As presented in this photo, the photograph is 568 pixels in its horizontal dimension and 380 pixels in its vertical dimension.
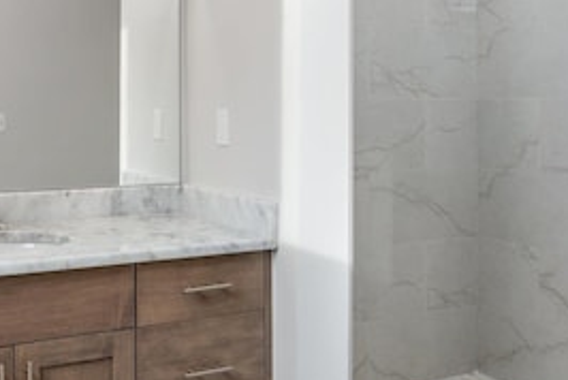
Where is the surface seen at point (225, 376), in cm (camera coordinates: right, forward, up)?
(-19, 215, -56)

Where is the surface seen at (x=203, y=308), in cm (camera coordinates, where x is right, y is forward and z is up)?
(-25, 210, -35)

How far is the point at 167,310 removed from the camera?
2029 millimetres

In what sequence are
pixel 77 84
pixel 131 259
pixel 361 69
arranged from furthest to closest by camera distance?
pixel 361 69
pixel 77 84
pixel 131 259

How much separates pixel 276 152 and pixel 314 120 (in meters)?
0.19

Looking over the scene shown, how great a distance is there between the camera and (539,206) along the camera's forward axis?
3.26 m

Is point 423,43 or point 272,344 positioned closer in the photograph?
point 272,344

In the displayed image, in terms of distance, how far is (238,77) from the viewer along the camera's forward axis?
7.64 feet

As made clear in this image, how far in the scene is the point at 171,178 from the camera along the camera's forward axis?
263cm

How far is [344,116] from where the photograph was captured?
2033 mm

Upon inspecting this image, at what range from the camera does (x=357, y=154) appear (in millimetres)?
3087

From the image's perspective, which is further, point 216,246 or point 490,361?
point 490,361

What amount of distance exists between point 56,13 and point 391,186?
5.40ft

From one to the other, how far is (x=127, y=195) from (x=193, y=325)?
2.26 ft

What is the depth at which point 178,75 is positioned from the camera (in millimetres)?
2615

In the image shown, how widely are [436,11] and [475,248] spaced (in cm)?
113

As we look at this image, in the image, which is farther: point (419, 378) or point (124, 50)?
point (419, 378)

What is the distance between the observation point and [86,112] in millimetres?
2473

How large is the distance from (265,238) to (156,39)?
0.92 metres

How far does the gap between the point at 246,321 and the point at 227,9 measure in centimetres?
104

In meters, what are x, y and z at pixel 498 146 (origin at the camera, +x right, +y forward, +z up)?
(0.96, 3.36, 0.22)

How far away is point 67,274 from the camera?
1.84 metres

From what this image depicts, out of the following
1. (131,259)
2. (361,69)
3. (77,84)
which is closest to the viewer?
(131,259)
